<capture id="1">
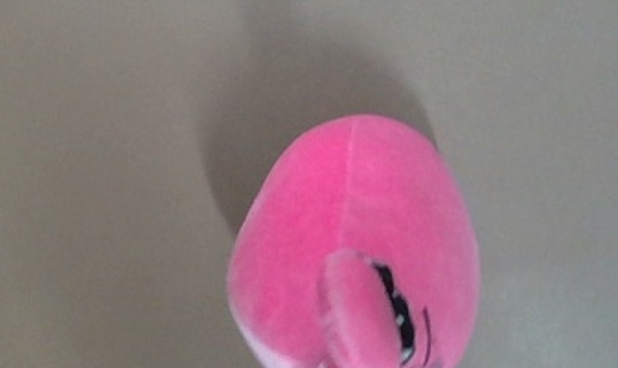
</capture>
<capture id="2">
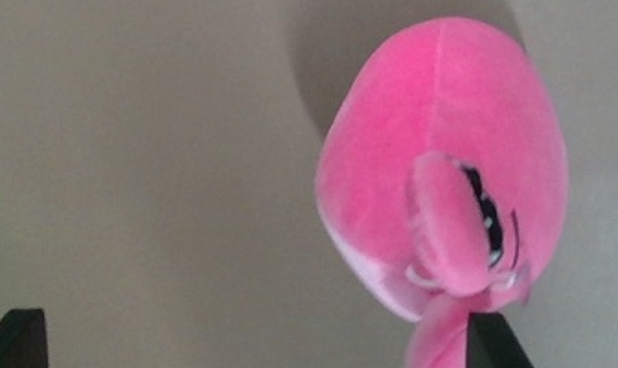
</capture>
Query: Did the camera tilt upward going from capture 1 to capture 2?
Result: No
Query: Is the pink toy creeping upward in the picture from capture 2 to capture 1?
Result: No
